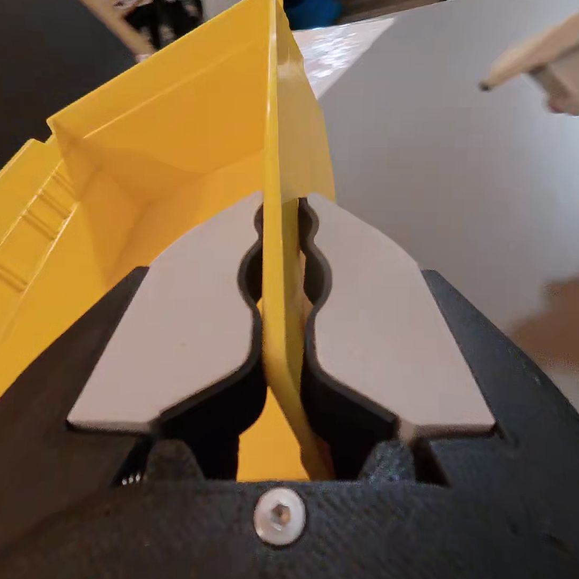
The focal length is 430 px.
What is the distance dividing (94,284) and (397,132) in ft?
1.19

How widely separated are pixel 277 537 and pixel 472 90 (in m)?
0.51

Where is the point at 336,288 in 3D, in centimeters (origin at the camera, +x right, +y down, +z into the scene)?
(1.0, -0.1, 9.0)

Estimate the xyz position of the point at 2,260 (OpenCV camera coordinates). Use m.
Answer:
(-0.172, -0.020, 0.255)

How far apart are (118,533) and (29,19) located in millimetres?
531

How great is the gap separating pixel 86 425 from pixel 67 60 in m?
0.48

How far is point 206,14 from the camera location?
2466 mm

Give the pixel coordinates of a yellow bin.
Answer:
(164, 134)

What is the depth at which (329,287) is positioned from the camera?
0.296ft

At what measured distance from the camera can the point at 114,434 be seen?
0.07 meters

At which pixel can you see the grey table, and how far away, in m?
[495,184], 0.367 m

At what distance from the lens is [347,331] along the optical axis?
0.08m

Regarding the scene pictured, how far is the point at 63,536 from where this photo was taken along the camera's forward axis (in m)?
0.05

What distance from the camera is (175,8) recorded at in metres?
4.09

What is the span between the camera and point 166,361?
0.08m

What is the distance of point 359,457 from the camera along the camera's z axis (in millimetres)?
78
